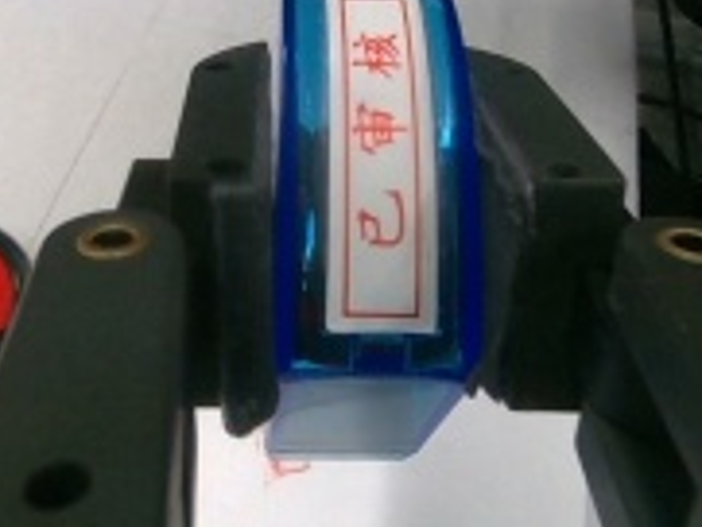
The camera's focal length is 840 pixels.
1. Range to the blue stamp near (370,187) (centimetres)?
9.8
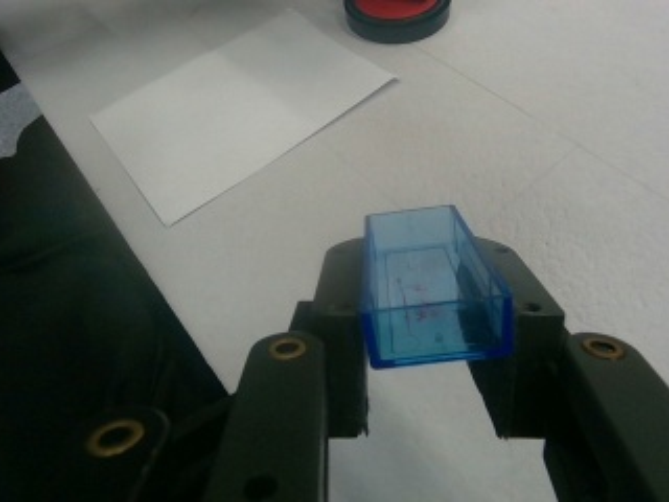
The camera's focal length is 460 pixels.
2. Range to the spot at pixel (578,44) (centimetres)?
25.8
